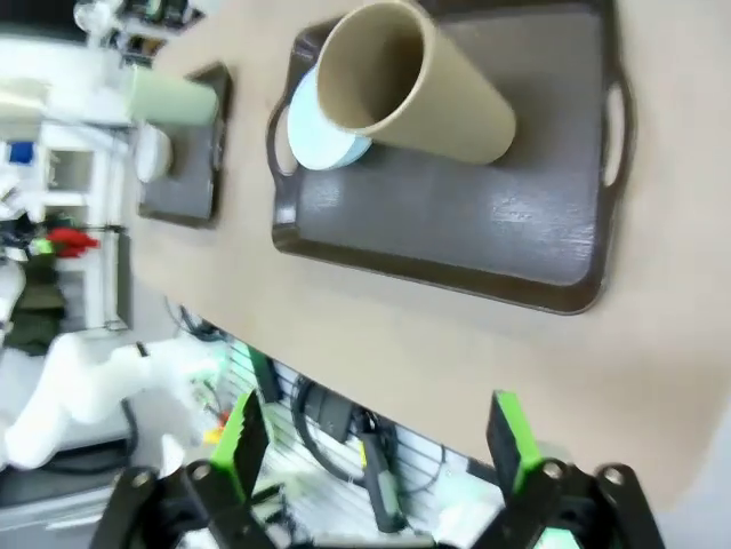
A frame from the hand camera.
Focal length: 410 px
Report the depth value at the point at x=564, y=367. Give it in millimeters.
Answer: It's 315 millimeters away.
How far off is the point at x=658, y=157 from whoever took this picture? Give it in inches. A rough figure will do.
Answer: Maybe 10 inches.
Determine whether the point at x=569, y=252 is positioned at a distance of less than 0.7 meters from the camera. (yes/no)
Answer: Yes.
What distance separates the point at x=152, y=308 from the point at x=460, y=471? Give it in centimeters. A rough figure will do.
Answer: The distance is about 322 centimeters.
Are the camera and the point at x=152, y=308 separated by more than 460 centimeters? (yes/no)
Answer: No.
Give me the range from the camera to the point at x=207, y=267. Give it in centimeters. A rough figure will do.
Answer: I'd estimate 68 centimeters.
